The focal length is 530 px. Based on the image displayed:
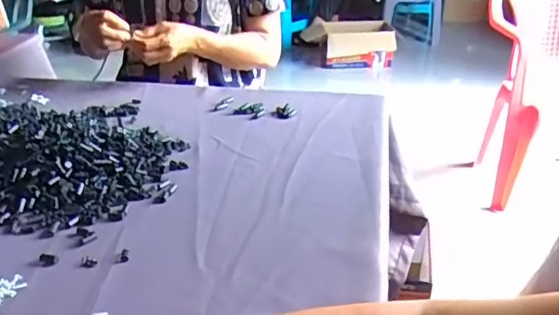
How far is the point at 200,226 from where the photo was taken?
603 millimetres

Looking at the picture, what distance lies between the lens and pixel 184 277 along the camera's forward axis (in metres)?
0.526

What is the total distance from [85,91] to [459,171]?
132.5 cm

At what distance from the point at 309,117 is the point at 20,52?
2.737 feet

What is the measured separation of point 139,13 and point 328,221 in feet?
2.333

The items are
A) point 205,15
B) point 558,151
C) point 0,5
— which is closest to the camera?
point 205,15

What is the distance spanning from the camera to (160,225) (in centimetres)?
59.5

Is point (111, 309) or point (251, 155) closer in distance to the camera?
point (111, 309)

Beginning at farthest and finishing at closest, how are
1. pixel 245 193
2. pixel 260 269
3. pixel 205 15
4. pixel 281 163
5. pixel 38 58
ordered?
pixel 38 58
pixel 205 15
pixel 281 163
pixel 245 193
pixel 260 269

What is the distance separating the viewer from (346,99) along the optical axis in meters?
0.963

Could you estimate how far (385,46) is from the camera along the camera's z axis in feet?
9.245

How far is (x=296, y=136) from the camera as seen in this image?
2.733 feet

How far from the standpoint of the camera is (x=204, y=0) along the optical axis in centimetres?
105.3

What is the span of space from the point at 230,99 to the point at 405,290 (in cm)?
50.7

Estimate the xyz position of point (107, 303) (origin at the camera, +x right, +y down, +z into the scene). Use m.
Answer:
(-0.162, 0.138, 0.490)

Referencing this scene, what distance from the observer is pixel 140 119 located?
888 millimetres

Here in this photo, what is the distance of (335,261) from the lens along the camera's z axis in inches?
21.30

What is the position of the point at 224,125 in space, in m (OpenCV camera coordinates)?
(-0.089, -0.051, 0.870)

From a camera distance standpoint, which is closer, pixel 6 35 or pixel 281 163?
pixel 281 163

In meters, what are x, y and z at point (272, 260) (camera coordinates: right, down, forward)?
(-0.007, 0.107, 0.545)

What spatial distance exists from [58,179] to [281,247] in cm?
29.8

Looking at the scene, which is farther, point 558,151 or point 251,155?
point 558,151

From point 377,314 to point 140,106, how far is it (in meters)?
0.686
